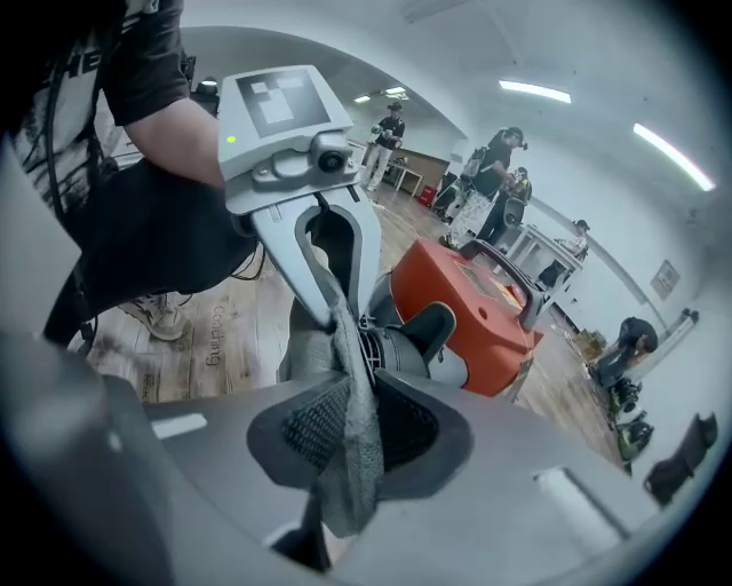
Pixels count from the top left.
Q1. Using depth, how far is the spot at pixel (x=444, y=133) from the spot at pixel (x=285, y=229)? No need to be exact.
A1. Approximately 578 cm.

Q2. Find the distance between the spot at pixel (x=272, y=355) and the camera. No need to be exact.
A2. Approximately 42 cm.

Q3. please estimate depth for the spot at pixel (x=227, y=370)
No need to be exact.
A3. Approximately 34 cm.

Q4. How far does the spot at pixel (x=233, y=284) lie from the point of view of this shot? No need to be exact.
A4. Approximately 53 cm.

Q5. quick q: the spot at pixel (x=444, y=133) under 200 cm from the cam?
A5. Nope.

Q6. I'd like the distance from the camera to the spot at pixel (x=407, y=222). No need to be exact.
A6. Approximately 203 cm.

